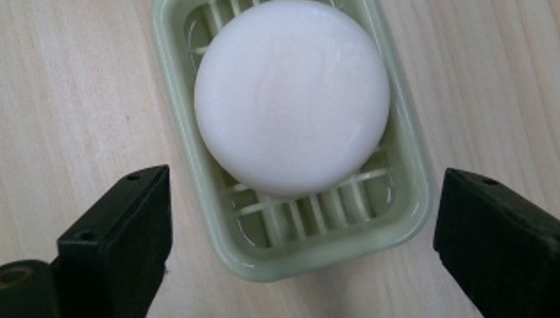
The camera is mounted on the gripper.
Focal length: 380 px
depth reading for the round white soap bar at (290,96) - 12 centimeters
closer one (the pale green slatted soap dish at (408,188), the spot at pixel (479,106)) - the pale green slatted soap dish at (408,188)
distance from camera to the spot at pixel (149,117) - 17 centimeters
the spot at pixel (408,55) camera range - 17 centimeters
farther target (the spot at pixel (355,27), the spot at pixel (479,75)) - the spot at pixel (479,75)
